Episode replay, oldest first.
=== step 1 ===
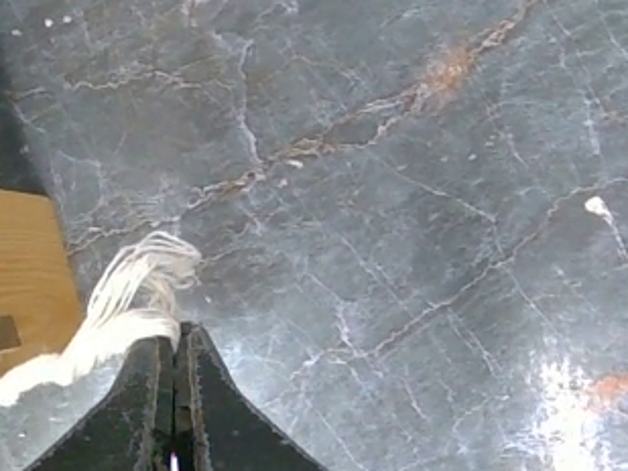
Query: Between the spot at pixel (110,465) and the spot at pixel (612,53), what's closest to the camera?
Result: the spot at pixel (110,465)
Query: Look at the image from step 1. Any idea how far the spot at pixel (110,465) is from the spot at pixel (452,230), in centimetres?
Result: 17.1cm
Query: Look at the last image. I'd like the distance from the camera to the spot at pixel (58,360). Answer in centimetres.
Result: 24.1cm
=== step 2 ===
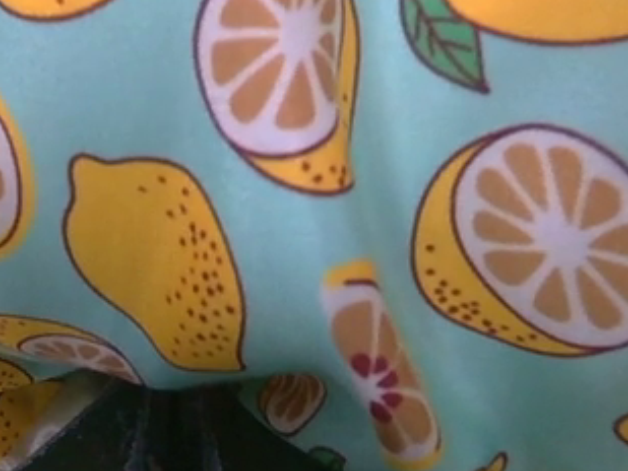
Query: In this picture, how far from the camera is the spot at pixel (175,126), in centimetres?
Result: 7.4cm
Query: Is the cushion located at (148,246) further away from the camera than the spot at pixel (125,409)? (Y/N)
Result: N
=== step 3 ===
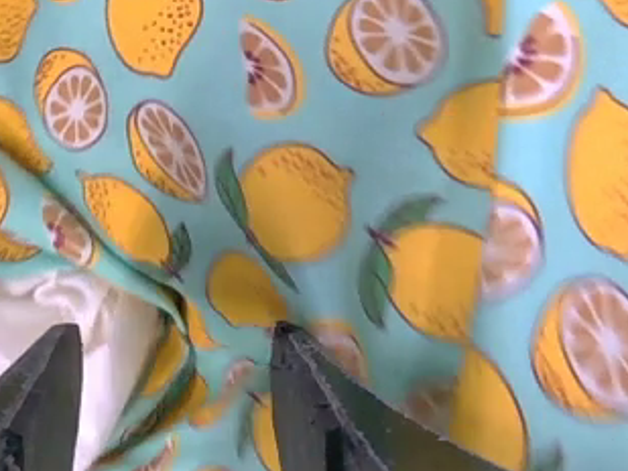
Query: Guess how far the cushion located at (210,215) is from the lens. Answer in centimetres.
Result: 15.4cm
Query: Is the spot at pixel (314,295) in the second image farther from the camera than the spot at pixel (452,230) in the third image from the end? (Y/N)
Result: N
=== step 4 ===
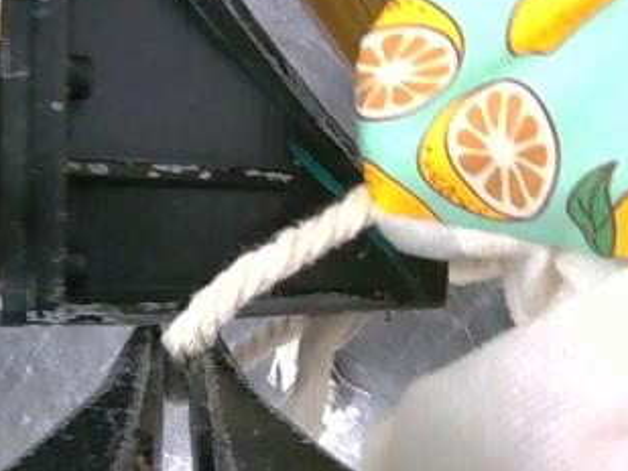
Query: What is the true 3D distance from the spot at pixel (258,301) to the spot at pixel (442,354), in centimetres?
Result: 11.0cm
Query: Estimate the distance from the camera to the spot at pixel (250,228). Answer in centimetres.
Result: 14.0cm
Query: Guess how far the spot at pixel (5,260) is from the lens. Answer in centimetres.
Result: 10.8cm
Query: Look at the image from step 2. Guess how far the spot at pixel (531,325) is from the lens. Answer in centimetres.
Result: 7.4cm
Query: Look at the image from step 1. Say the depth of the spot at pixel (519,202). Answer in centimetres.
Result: 23.6cm
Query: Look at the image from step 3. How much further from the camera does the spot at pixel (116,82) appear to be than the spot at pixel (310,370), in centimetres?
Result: 3.5cm
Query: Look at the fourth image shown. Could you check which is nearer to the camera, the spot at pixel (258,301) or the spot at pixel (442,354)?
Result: the spot at pixel (258,301)
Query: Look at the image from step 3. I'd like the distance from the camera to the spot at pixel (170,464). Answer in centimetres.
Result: 17.2cm
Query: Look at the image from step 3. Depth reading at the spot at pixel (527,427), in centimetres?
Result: 12.7cm
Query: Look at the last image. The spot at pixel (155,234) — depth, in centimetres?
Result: 13.1cm
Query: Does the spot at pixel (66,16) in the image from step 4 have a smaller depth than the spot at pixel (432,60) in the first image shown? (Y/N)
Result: Y
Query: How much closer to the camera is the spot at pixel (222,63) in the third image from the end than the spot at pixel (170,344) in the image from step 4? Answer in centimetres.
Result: 5.6cm
